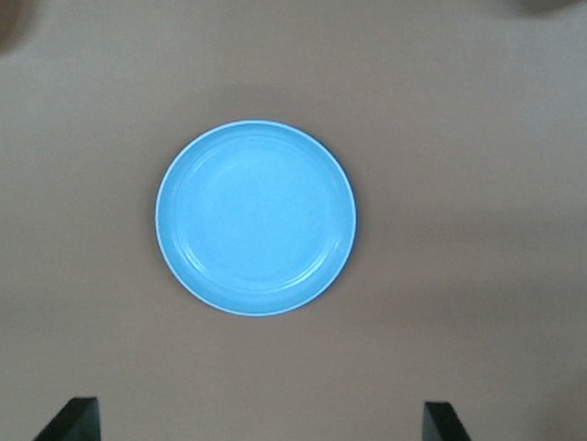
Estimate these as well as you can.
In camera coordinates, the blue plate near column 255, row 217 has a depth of 564 mm.
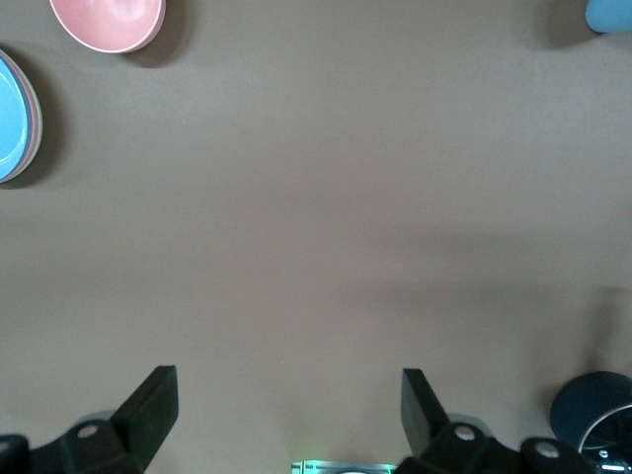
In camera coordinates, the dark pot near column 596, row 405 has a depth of 554 mm.
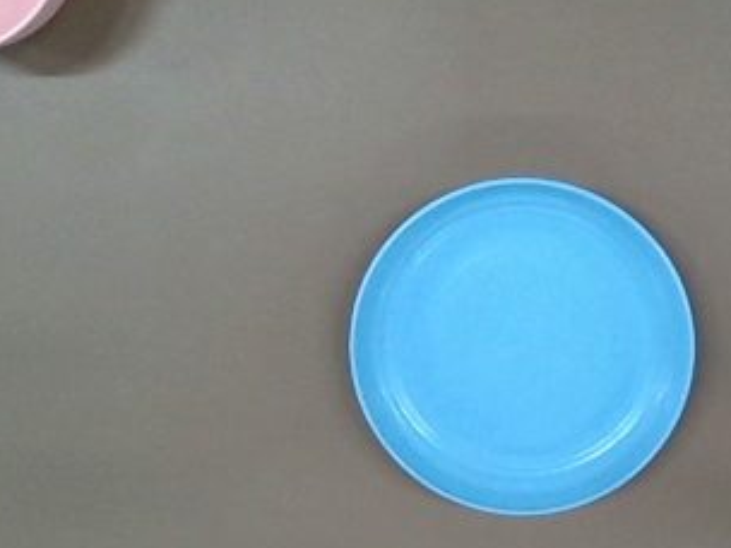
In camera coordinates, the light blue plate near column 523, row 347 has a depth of 545 mm.
